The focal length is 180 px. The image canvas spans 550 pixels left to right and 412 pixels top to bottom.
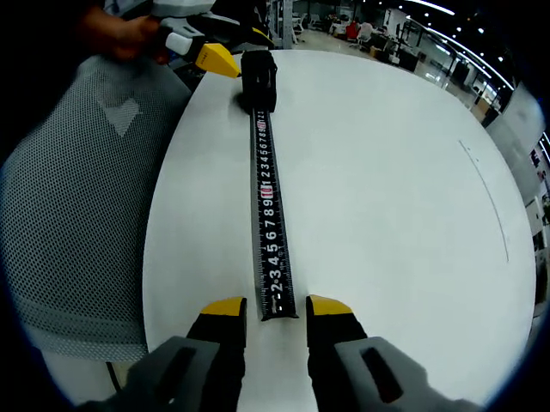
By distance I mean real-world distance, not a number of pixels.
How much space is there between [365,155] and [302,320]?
18.8 cm

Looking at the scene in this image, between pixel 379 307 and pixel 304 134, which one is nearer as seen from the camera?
pixel 379 307

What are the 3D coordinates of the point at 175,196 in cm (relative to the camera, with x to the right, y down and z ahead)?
(-10.9, -1.8, 17.1)

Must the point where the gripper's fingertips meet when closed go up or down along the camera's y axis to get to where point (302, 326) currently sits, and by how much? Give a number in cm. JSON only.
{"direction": "down", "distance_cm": 2.6}

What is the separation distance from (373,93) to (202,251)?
0.403 meters

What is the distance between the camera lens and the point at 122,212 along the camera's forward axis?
0.473 ft

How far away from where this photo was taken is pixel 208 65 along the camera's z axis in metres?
0.125

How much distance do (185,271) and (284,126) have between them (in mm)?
198

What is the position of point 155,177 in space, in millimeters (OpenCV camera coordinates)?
(-167, -48, 205)

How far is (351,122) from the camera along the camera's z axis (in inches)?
8.71

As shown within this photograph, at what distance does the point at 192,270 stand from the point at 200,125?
0.645 ft

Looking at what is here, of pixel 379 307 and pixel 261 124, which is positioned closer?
pixel 379 307

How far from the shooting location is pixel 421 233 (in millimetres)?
149

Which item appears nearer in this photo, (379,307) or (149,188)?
(379,307)

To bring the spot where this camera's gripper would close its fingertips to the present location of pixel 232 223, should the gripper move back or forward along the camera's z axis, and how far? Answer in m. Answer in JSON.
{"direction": "forward", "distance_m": 0.032}

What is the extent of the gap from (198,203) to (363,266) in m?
0.163

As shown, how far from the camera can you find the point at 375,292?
12.9 cm

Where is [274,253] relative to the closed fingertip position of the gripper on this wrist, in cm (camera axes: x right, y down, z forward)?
(-0.7, -3.1, 0.7)

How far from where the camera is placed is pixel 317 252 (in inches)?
5.73

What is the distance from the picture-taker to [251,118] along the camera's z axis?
0.710 feet

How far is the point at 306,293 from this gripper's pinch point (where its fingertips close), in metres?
0.019

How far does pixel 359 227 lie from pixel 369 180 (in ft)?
0.189

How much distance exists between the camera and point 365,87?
28.4 cm

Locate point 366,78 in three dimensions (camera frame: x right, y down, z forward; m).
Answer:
(0.214, -0.326, 0.313)

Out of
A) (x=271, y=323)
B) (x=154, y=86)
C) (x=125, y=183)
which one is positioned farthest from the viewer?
(x=154, y=86)

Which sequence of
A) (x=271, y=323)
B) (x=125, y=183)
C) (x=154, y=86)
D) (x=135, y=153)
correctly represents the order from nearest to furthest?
(x=271, y=323), (x=125, y=183), (x=135, y=153), (x=154, y=86)

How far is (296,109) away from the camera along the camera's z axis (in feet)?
0.761
